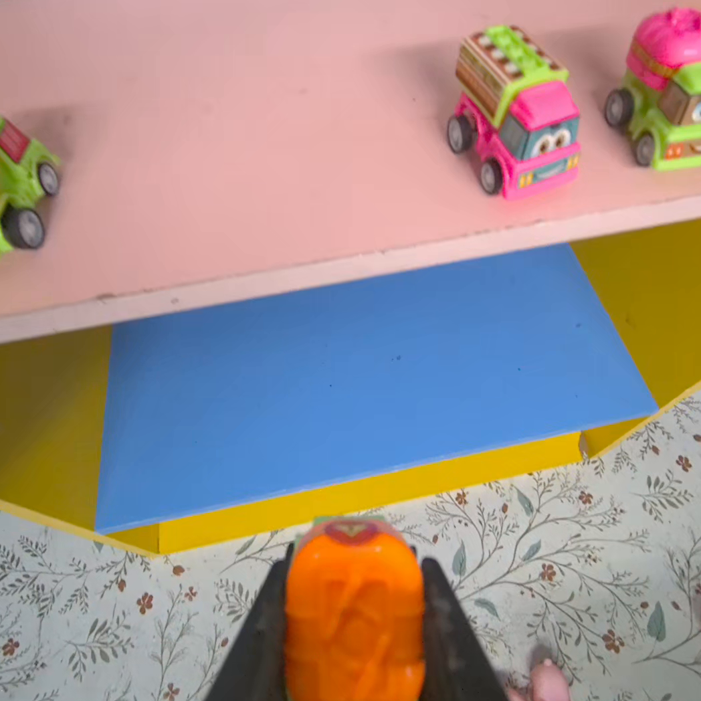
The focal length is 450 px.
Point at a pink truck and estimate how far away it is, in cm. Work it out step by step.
Pixel: (515, 112)
Edge pixels: (513, 26), (513, 198)
Size in the image = 198 - 26 = 172 px
True size ≈ 5.6 cm
Distance from the camera = focal length × true size / size in the image = 450 × 5.6 / 172 = 14.7 cm
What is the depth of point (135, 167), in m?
0.17
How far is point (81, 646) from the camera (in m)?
0.44
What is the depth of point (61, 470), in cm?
32.4
